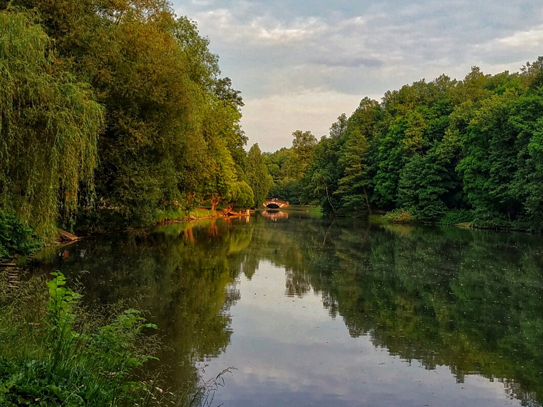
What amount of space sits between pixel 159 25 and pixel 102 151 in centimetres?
894

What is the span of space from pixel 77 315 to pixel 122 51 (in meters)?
18.3

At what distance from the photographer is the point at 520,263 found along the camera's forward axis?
21.6 m

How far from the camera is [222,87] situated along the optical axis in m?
54.8

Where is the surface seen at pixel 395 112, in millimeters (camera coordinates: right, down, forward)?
(17166, -12690, 69509)

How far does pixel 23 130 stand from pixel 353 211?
62.7 m

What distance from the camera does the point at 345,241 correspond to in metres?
30.5

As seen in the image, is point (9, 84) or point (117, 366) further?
point (9, 84)

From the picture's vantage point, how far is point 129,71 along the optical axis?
22.8m

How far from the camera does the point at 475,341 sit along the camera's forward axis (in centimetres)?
1009

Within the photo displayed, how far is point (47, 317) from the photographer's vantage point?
6.05 meters

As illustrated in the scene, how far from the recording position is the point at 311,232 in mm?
37243

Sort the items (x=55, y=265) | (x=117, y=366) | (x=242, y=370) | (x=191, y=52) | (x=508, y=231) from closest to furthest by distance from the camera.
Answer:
(x=117, y=366) → (x=242, y=370) → (x=55, y=265) → (x=191, y=52) → (x=508, y=231)

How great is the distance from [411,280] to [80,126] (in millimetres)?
11354

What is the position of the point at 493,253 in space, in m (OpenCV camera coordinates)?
(11.25, 2.55, 25.38)

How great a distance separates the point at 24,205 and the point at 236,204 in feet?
168

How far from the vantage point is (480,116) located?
48218mm

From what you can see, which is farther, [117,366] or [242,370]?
[242,370]

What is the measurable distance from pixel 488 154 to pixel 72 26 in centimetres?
4032

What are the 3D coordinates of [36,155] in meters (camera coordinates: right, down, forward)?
(-5.26, -1.08, 11.15)

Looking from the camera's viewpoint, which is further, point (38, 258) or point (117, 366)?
point (38, 258)

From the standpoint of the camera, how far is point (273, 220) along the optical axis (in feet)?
178

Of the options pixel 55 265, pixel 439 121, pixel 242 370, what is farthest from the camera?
pixel 439 121
